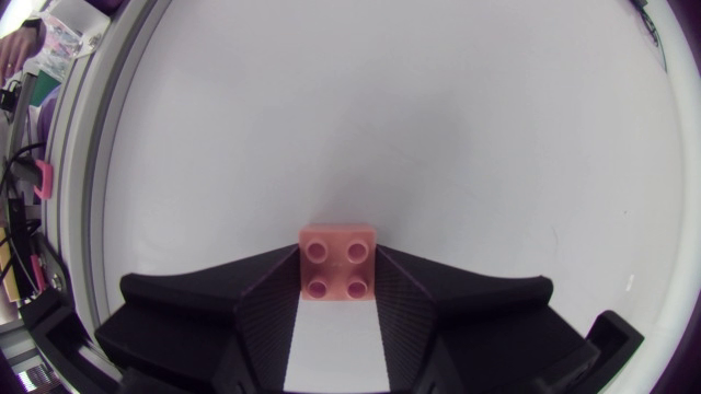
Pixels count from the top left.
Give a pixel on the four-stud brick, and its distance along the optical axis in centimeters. (341, 264), 9.4 centimeters
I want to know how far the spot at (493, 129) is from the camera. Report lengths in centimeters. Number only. 11.6
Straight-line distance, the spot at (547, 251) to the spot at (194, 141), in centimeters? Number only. 22.2
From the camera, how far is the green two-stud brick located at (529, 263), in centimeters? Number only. Not in frame.
